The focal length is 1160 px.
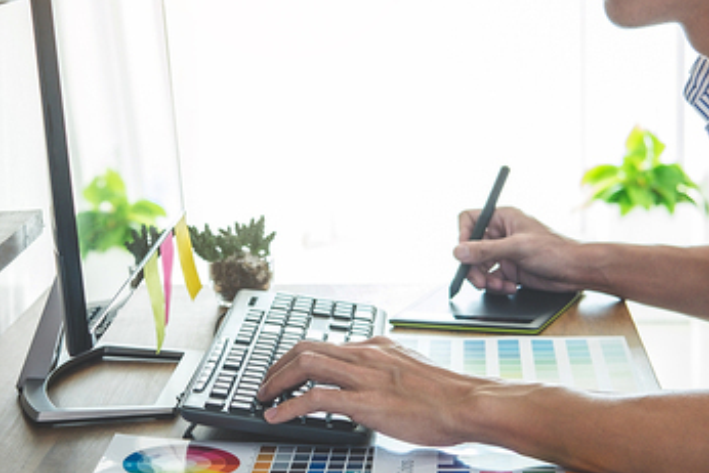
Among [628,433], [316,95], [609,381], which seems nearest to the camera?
[628,433]

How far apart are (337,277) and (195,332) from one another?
1427 millimetres

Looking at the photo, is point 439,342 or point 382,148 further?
point 382,148

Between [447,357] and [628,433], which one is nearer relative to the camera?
[628,433]

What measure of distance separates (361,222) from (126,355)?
155cm

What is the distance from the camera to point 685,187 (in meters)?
3.00

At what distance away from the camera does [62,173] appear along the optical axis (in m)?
1.08

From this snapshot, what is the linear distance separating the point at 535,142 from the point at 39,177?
5.12ft

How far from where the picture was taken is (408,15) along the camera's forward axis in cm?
287

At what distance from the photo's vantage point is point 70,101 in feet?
3.63

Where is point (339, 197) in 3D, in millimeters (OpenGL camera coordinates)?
(-40, 100, -2960)

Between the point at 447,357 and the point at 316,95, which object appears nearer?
the point at 447,357

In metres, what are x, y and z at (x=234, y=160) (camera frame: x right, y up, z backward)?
(-0.31, 0.19, -2.93)

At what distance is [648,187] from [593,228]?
0.18 m

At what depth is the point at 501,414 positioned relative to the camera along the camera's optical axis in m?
1.08

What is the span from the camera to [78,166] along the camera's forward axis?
1.12 m

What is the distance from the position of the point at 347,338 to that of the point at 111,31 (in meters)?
0.46

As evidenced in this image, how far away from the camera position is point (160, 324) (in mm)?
1316

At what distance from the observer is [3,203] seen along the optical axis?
1.60 metres

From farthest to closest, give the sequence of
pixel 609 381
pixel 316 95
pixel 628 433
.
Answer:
pixel 316 95
pixel 609 381
pixel 628 433

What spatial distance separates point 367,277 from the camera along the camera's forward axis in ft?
9.92

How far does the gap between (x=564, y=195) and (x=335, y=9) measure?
0.75 metres

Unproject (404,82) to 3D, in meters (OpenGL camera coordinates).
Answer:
(0.13, 0.39, -2.90)
